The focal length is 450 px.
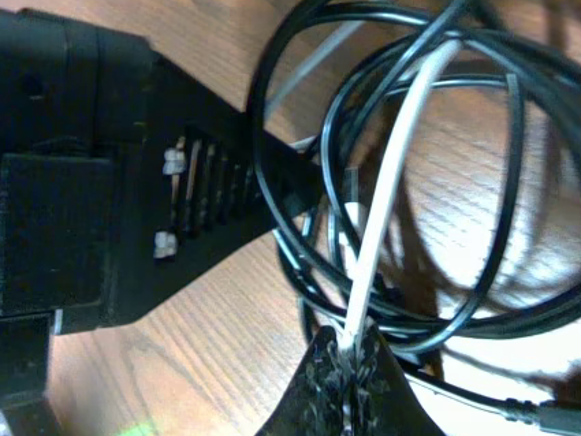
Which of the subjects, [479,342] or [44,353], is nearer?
[44,353]

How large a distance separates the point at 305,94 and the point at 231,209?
0.064 metres

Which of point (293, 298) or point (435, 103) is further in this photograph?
point (293, 298)

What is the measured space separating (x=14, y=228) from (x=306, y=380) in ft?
0.168

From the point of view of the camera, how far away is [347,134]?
0.467ft

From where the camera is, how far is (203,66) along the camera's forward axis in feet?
0.709

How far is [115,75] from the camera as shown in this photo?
77 millimetres

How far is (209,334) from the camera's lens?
0.238 metres

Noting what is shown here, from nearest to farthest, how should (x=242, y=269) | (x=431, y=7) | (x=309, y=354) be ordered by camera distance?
(x=309, y=354), (x=431, y=7), (x=242, y=269)

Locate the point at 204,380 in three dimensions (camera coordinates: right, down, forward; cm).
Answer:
(-4.6, 8.8, 24.7)

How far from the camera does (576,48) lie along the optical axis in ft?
0.352

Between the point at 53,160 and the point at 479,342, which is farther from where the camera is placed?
the point at 479,342

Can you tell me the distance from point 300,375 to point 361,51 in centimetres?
11.7

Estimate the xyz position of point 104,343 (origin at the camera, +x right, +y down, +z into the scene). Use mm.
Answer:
(-131, 89, 331)

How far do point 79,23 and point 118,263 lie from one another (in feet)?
0.162

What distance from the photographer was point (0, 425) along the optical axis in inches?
16.72

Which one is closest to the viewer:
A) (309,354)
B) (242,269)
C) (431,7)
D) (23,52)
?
(23,52)

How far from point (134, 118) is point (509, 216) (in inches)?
3.67

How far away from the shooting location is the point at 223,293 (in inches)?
8.92

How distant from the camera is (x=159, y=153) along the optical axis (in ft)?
0.337

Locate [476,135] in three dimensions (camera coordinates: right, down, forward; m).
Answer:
(0.056, -0.025, 0.128)

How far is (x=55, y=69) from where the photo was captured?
2.70 inches

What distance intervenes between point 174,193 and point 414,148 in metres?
0.078
